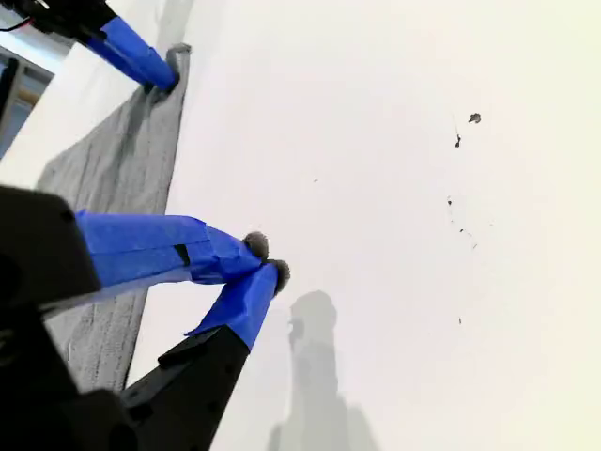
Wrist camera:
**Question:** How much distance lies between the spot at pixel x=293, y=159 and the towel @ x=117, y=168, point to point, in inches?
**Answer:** About 7.4 in

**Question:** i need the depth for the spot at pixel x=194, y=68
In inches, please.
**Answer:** About 11.0 in

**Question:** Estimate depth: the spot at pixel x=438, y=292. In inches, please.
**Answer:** About 4.7 in

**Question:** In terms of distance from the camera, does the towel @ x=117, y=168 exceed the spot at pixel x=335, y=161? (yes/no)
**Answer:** Yes

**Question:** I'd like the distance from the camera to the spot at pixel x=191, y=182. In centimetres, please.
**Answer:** About 23.5 cm

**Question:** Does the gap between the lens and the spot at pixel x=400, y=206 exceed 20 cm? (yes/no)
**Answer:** No

